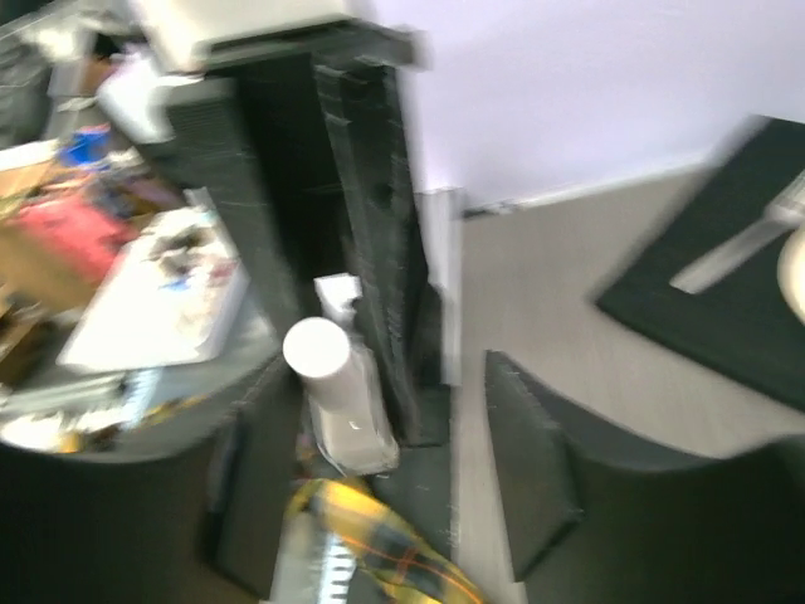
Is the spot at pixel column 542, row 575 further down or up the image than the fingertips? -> Down.
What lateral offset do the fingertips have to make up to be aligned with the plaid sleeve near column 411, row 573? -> Right: 0.9 centimetres.
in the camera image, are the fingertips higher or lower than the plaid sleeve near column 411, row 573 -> Higher.
